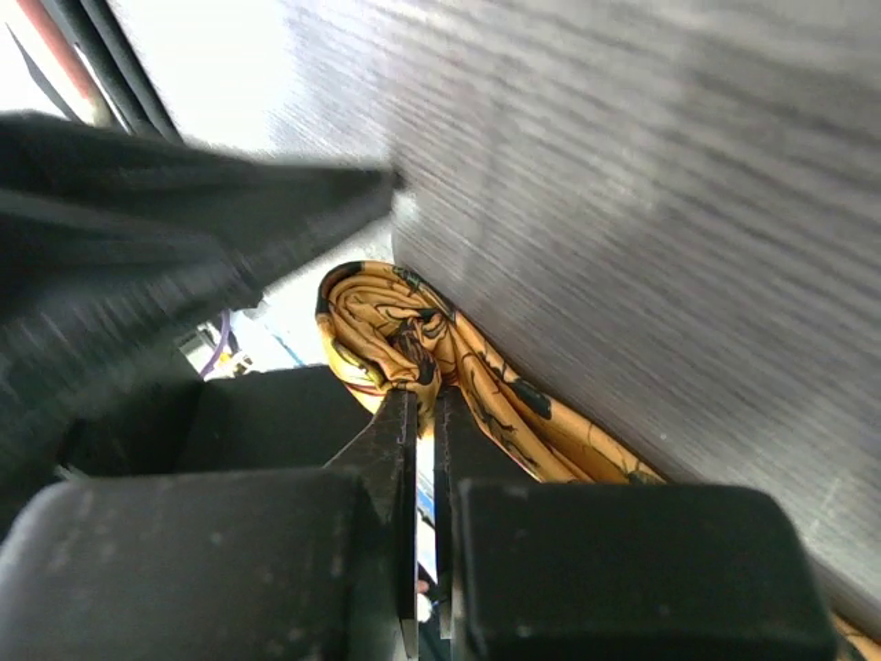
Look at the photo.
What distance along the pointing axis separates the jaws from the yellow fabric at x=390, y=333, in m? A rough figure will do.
Still 0.01 meters.
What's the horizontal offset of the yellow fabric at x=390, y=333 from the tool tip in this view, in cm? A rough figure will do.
Approximately 1 centimeter to the left.
